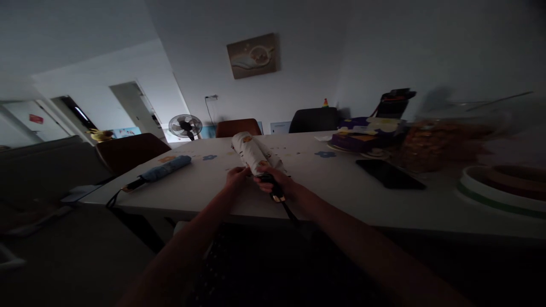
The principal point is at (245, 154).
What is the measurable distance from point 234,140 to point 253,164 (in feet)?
0.430

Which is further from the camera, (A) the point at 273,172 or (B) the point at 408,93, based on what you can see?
(B) the point at 408,93

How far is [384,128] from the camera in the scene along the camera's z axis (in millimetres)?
467

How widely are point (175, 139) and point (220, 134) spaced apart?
3960 mm

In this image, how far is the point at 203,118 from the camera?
81.58 inches

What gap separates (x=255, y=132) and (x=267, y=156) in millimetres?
868

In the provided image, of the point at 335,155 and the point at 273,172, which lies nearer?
the point at 273,172

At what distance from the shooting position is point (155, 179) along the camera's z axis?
0.517m

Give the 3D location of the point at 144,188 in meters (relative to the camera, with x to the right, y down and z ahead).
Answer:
(-0.366, 0.165, 0.480)

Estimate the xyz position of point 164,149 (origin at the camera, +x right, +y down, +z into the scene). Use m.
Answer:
(-0.732, -0.051, 1.189)

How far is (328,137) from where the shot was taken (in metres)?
0.729

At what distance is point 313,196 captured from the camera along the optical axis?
285mm

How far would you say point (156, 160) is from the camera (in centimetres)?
76.8

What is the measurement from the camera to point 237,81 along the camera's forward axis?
167.7cm

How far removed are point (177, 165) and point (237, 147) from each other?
1.172 ft

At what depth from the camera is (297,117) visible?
4.700 ft

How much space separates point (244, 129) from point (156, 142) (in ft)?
2.505

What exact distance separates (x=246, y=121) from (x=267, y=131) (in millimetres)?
800

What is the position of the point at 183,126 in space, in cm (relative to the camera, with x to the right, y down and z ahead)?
(-86.5, -50.9, 185.2)

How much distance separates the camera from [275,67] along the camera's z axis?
4.921ft
